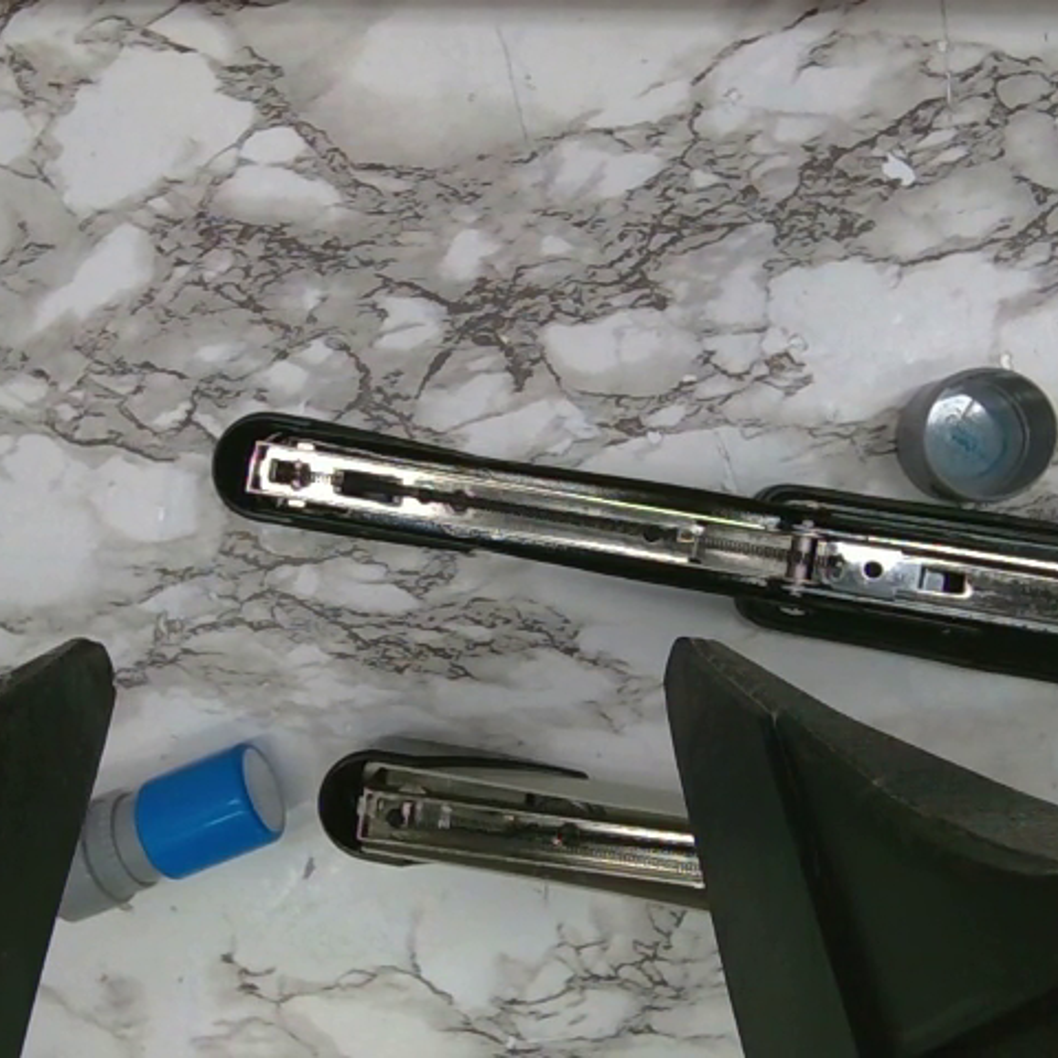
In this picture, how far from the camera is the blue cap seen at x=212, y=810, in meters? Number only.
0.241
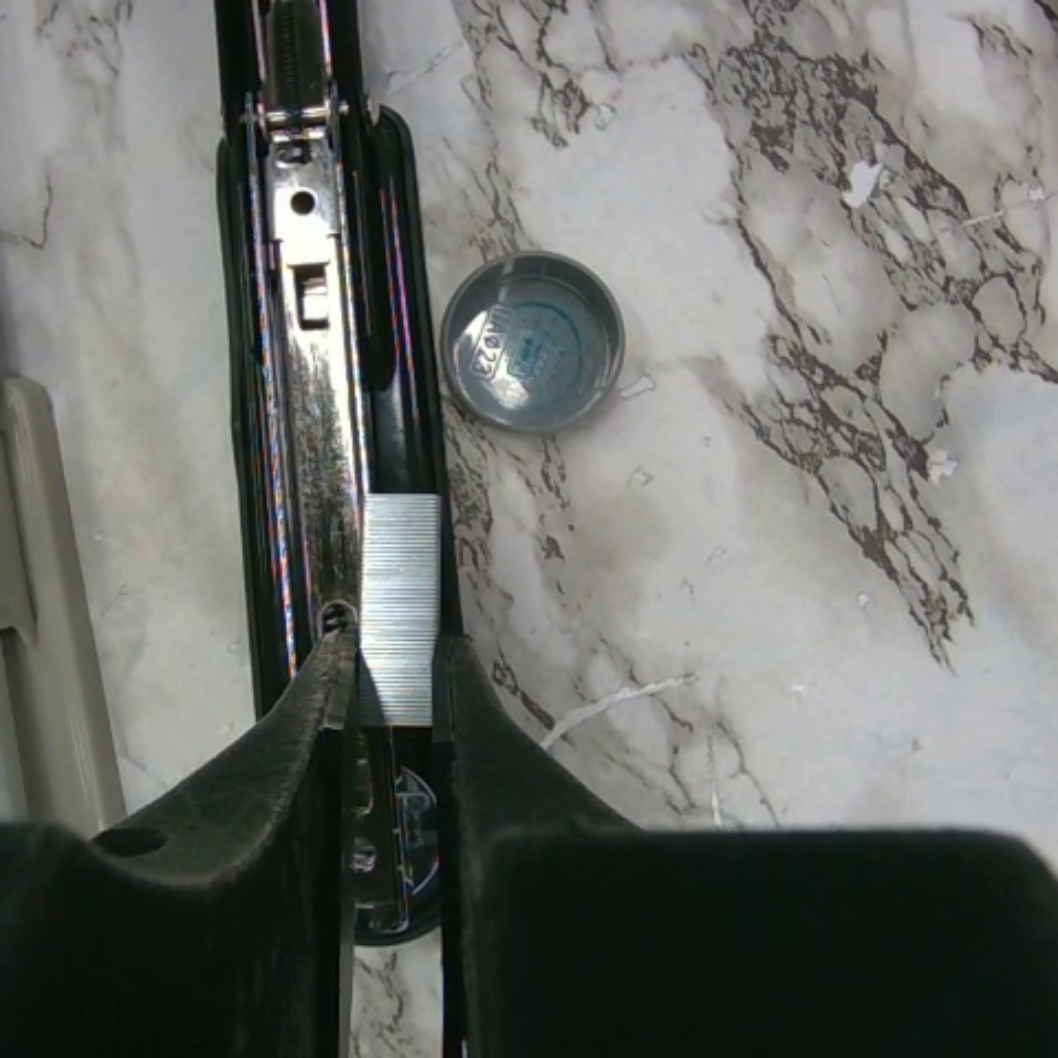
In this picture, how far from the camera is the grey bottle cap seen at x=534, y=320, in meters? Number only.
0.169
